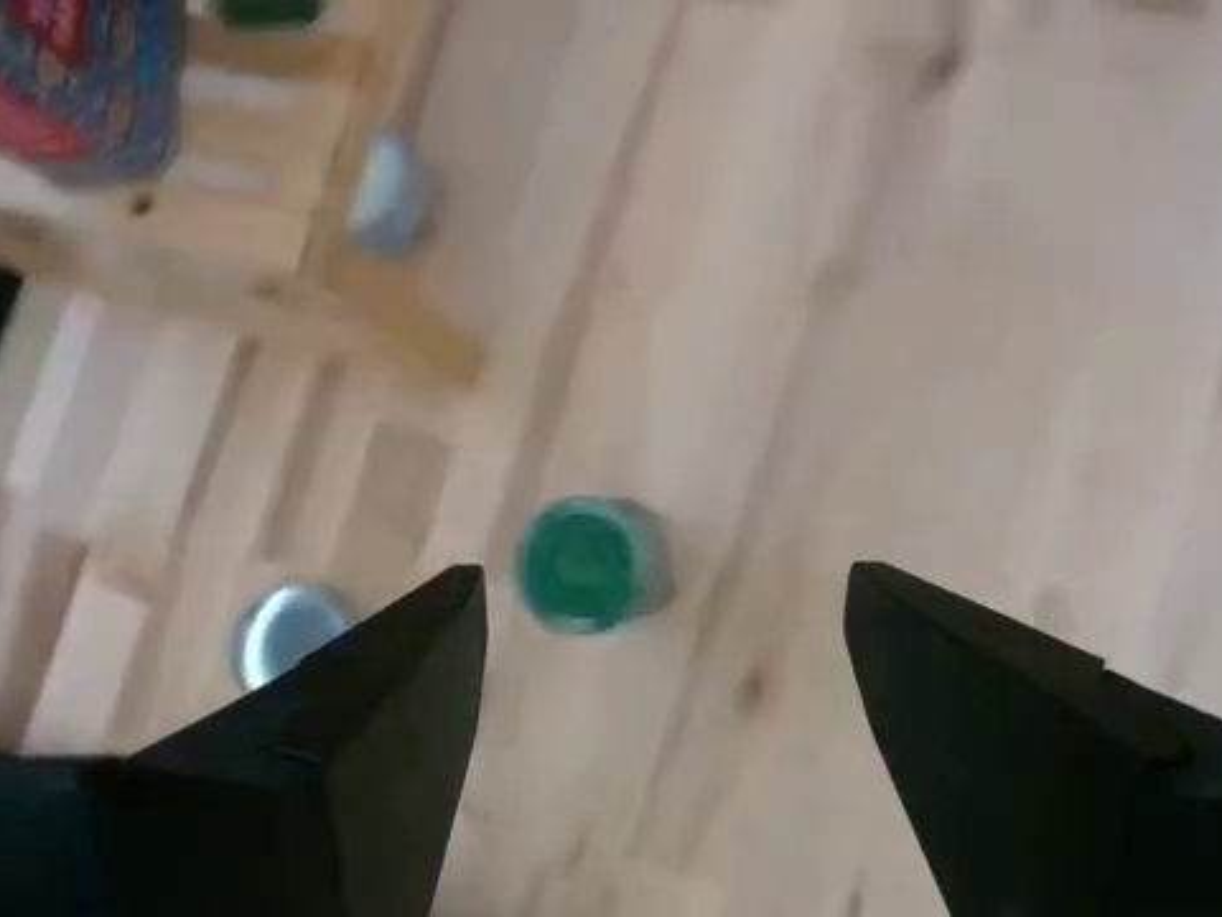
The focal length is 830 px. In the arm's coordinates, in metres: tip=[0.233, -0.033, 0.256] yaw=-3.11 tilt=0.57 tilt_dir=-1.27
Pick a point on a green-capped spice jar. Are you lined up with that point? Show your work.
Green-capped spice jar: at (596, 569)
Going straight down, the gripper lands at: (698, 626)
Error right in the image ≈ -0.028 m
Error up in the image ≈ 0.017 m
Image right, in the arm's axes = (cos(yaw), sin(yaw)) = (cos(-3.11), sin(-3.11)) = (-1.000, -0.032)
Image up, in the arm's axes = (-sin(yaw), cos(yaw)) = (0.032, -1.000)
Move = error right · image right + error up · image up = -0.028 · (-1.000, -0.032) + 0.017 · (0.032, -1.000) = (0.029, -0.016) m
Target = tip + move = (0.233, -0.033) + (0.029, -0.016) = (0.262, -0.049) m
Distance to move = √(0.029² + (-0.016)²) = 0.033 m
Lined up (within 0.02 m)? 0.033 ≥ 0.02, so no
